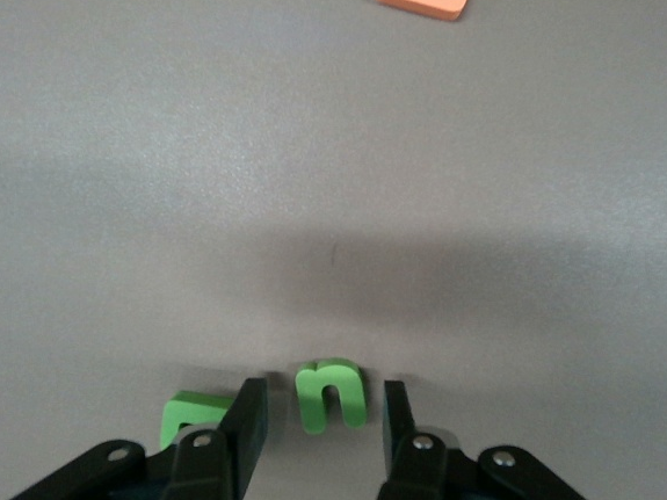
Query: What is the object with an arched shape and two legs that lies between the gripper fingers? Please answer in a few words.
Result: A lowercase letter "n"
Query: How far off is the green letter at (310, 395) from whoever took this picture? (Unit: cm) Number only.
Result: 16.0
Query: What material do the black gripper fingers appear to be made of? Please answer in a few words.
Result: Rigid black plastic
Query: What is the depth value of the spot at pixel (180, 311)? (Unit: cm) Number only.
Result: 16.6
Query: dist the green letter at (310, 395) to the spot at pixel (180, 311)? (Unit: cm) Number only.
Result: 5.6
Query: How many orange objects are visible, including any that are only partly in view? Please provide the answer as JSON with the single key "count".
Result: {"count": 1}
